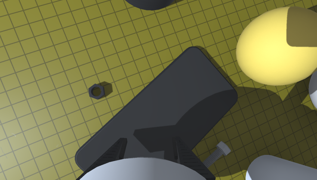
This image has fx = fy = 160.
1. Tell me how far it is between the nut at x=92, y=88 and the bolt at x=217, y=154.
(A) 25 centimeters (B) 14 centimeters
(B) 14 centimeters
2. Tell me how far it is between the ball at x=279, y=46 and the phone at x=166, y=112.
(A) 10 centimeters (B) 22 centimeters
(A) 10 centimeters
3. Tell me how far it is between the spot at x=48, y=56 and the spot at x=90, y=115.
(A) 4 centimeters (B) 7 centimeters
(B) 7 centimeters
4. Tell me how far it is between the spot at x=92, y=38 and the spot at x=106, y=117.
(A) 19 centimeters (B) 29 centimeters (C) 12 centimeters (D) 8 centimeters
(D) 8 centimeters
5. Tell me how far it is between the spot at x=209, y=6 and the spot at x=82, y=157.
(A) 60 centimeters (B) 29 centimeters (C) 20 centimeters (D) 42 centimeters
(C) 20 centimeters
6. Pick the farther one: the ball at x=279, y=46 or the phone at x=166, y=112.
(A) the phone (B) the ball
(A) the phone
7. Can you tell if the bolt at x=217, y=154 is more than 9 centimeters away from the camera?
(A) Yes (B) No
(A) Yes
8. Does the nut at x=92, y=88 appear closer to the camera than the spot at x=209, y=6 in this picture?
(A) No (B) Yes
(B) Yes
